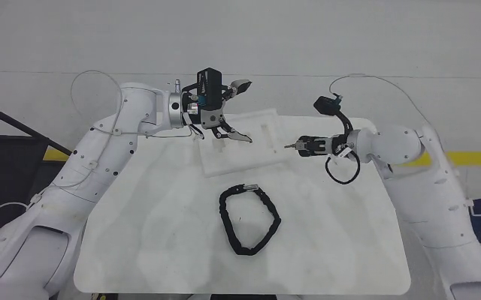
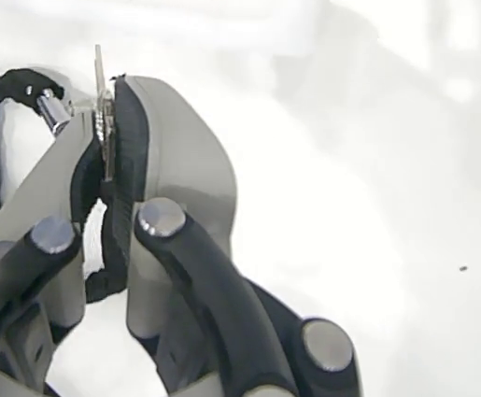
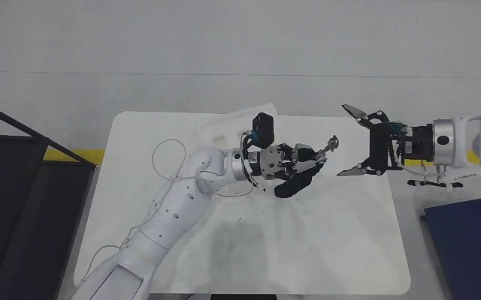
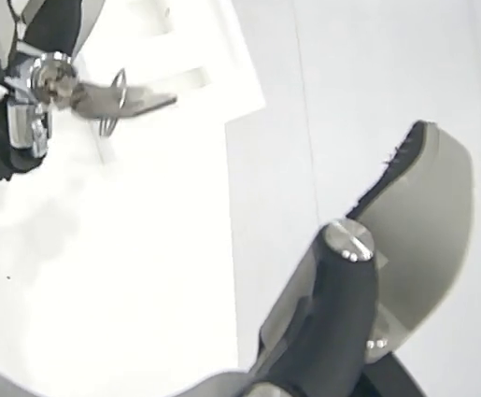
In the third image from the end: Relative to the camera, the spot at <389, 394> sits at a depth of 0.32 m.
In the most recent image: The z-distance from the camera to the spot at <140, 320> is 0.51 m.
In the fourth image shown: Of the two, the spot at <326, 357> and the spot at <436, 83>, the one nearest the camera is the spot at <326, 357>.
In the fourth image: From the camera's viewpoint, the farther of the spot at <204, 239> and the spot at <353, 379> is the spot at <204, 239>.
